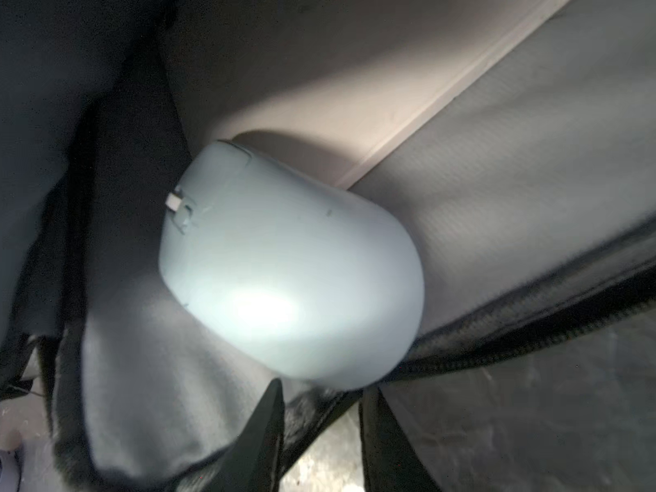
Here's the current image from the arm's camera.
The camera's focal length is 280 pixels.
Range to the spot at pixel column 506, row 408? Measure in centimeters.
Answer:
Depth: 9 cm.
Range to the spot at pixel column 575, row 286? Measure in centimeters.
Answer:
Depth: 8 cm.
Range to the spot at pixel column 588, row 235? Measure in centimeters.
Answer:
Depth: 8 cm.
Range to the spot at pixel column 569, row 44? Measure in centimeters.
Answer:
Depth: 8 cm.
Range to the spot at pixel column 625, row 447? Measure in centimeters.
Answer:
Depth: 7 cm.
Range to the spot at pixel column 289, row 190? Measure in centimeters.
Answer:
Depth: 9 cm.
